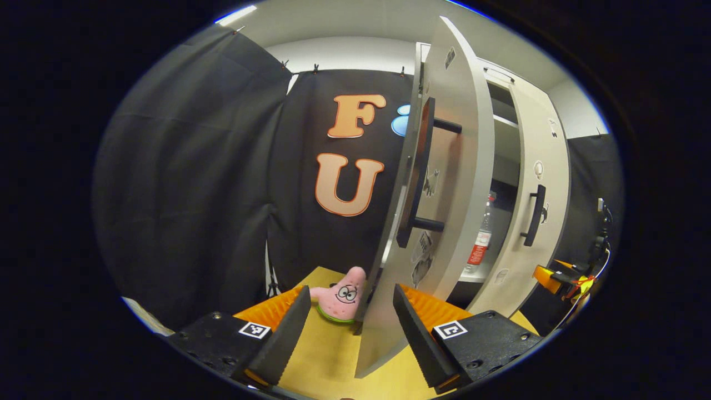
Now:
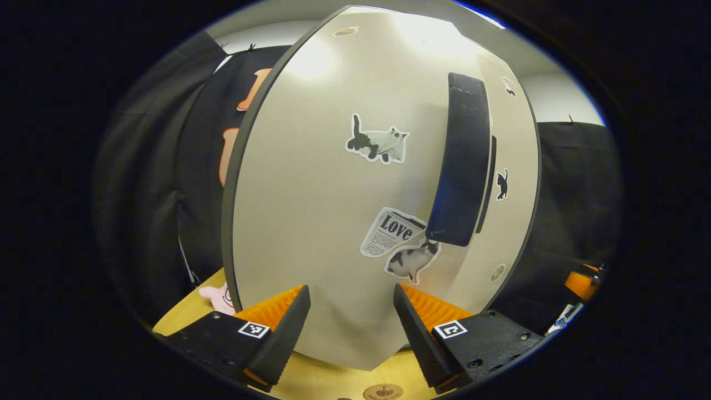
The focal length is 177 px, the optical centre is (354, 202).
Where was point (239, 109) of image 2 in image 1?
[330, 135]
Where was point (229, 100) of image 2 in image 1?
[314, 125]
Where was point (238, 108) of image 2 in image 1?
[328, 134]
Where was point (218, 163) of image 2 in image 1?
[313, 183]
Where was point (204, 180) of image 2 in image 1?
[297, 196]
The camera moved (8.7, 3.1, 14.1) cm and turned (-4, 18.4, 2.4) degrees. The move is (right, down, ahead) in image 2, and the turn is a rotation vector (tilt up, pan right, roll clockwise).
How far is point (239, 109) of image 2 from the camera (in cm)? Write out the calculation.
In image 1: (330, 135)
Lens distortion: too large to triangulate
Estimated depth ~ 47.1 cm
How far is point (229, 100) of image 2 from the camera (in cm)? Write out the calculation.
In image 1: (314, 125)
Lens distortion: too large to triangulate
Estimated depth ~ 46.7 cm
